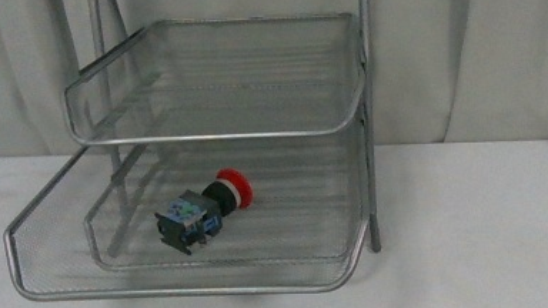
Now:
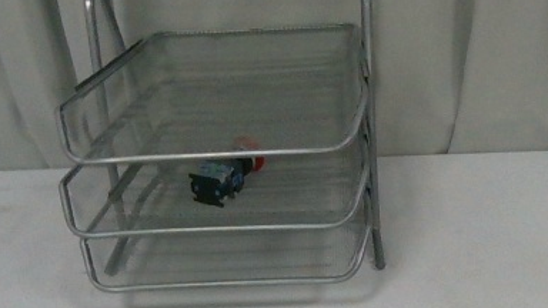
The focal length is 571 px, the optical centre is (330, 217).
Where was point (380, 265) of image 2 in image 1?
[376, 248]
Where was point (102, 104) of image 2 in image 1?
[104, 89]
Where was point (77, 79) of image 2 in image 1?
[80, 65]
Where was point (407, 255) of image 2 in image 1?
[403, 239]
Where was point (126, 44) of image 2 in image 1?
[128, 32]
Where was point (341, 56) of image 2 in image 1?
[340, 45]
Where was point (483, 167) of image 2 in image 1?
[478, 155]
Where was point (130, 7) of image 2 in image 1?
out of view
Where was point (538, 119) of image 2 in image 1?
[533, 108]
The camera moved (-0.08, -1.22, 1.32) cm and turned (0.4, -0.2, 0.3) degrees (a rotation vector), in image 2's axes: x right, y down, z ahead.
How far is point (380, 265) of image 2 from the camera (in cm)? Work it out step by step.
Same point in image 1: (376, 248)
Lens distortion: small
Corrected for the turn = (376, 248) rotated by (-0.4, 0.2, -0.3) degrees = (378, 252)
Shift in y = 252 - 265 = -13 px
Pixels from centre = 252 - 217 = 35 px
Depth = (focal length * move down - pixels from centre * move ahead) / shift = (571 * (-1.22) - 35 * 1.32) / (-13) = (-696.62 - 46.2) / (-13) = -742.82 / (-13) = 57.1 cm
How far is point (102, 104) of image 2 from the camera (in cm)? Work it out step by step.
Same point in image 1: (104, 89)
Lens distortion: small
Corrected for the turn = (104, 89) rotated by (-0.4, 0.2, -0.3) degrees = (106, 95)
Shift in y = 95 - 104 = -9 px, too small to triangulate
Depth by eye ≈ 59.3 cm
